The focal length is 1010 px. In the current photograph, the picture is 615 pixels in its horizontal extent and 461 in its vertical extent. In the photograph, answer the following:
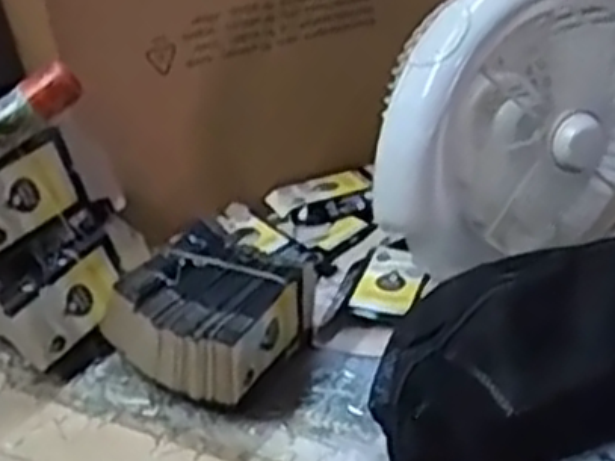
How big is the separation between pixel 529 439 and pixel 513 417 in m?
0.02

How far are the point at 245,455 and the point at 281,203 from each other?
292 mm

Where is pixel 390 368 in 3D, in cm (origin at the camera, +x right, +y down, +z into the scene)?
(5.0, 8.3, 59.3)

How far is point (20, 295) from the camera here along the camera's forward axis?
2.236 feet

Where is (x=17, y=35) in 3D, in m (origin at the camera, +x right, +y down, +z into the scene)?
(-0.216, -0.144, 0.802)

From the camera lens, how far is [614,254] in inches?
23.15

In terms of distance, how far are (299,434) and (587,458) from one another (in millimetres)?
174

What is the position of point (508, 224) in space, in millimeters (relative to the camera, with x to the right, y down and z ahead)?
(160, -4, 790)

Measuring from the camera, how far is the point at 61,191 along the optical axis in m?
0.71

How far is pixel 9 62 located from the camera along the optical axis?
31.93 inches

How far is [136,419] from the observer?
0.66m

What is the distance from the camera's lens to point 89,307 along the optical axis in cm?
71.7

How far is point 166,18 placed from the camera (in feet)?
2.67

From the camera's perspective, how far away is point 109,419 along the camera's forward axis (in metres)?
0.67

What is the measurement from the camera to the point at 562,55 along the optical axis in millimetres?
740
